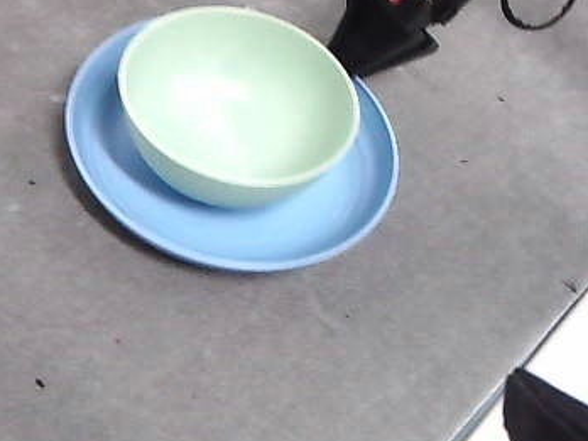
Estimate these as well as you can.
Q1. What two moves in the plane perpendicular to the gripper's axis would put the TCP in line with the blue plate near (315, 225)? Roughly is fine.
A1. 52 millimeters to the right, 94 millimeters down

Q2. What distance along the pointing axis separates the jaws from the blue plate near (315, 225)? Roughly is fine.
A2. 312 millimeters

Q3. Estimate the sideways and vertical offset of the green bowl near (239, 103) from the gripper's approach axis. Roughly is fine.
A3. 8 millimeters to the right, 35 millimeters down

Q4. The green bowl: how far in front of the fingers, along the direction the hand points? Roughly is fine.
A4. 372 millimeters

